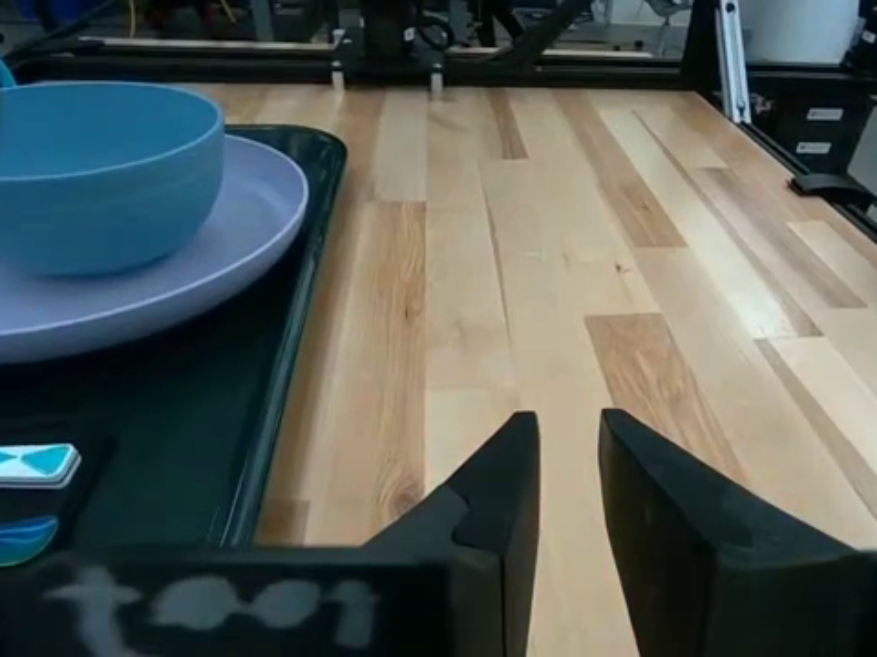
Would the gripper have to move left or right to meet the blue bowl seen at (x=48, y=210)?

Left

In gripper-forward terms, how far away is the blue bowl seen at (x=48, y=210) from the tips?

163 millimeters

